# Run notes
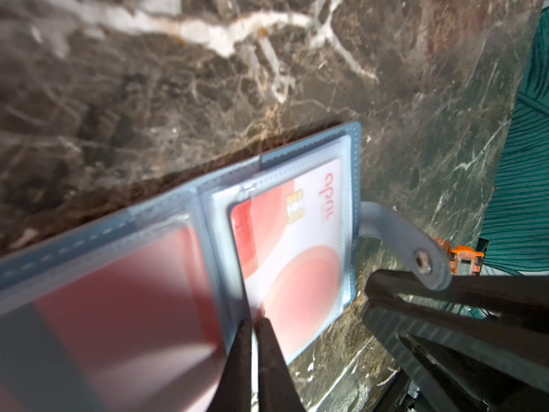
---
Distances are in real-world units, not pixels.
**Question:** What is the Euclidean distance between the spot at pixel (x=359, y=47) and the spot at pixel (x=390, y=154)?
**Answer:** roughly 6.7 cm

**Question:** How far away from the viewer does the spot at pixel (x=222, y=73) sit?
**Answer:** roughly 6.8 cm

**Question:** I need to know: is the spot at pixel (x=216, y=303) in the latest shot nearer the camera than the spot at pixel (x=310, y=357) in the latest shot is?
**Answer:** yes

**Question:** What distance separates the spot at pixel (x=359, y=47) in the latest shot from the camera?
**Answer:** roughly 10.5 cm

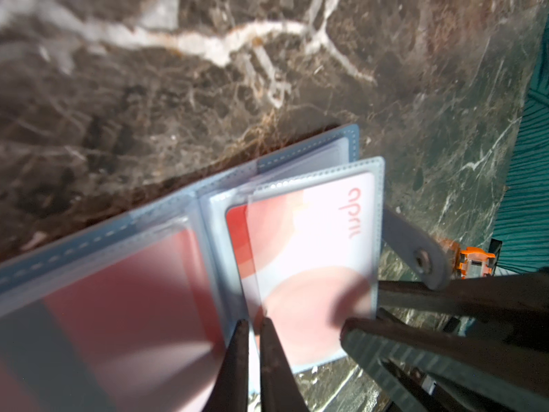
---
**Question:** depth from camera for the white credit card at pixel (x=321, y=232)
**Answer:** roughly 8.9 cm

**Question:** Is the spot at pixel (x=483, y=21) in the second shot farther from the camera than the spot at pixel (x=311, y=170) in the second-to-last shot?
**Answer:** yes

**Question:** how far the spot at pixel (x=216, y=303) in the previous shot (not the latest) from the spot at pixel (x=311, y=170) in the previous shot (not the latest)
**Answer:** roughly 5.7 cm

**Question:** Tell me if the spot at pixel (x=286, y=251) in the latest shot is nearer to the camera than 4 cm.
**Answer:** no

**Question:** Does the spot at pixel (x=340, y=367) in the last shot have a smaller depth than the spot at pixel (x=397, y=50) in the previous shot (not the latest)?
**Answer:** no

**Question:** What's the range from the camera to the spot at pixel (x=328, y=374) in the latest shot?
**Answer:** roughly 16.9 cm

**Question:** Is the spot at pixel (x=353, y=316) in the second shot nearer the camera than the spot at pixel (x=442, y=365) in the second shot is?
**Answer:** no

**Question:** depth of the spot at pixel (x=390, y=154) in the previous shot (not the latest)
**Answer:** roughly 15.0 cm

